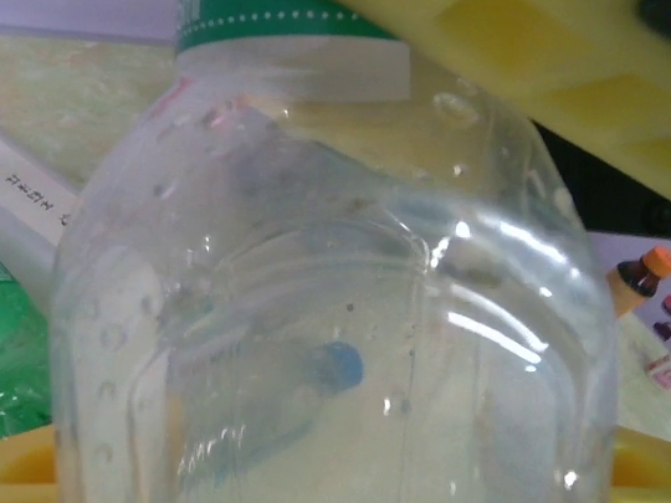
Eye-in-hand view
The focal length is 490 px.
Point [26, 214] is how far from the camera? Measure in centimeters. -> 25.0 cm
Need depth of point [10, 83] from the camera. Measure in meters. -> 0.378 m
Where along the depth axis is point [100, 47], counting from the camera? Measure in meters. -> 0.458 m
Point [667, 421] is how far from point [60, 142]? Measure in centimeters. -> 60.5 cm
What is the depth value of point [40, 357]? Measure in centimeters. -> 21.0 cm
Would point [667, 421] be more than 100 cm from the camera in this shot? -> No
